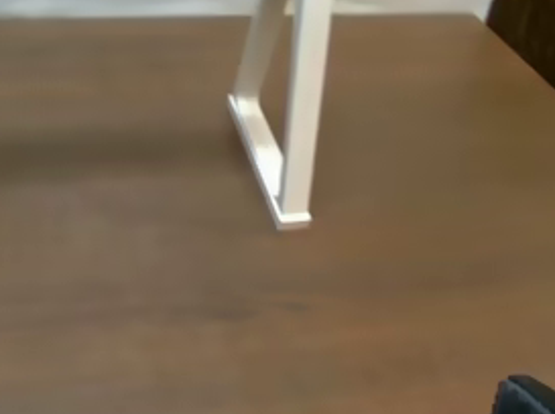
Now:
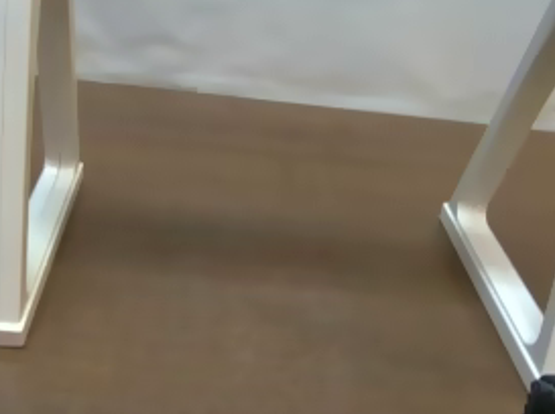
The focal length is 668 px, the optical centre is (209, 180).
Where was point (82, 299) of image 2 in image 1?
out of view
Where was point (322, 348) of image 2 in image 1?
[137, 221]
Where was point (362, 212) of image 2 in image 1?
[169, 110]
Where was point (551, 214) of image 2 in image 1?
hidden
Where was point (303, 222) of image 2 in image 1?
[123, 126]
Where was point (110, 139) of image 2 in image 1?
out of view
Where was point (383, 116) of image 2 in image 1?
[189, 19]
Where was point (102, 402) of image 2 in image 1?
out of view
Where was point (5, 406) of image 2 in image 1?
out of view
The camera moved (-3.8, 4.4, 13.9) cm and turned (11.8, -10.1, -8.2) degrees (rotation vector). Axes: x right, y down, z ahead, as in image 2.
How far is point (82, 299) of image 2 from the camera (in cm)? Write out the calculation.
Same point in image 1: out of view, so can't triangulate
Depth by eye ~ 36.7 cm
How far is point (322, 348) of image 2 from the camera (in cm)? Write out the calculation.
Same point in image 1: (137, 221)
Lens distortion: small
Corrected for the turn = (137, 221) rotated by (-11.8, 10.1, 8.2) degrees = (239, 360)
Shift in x = 239 - 322 = -83 px
Pixels from centre = 239 - 209 = 30 px
Depth = (focal length * move right - pixels from centre * move ahead) / shift = (668 * (-3.8) - 30 * 13.9) / (-83) = (-2538.4 - 417) / (-83) = -2955.4 / (-83) = 35.6 cm
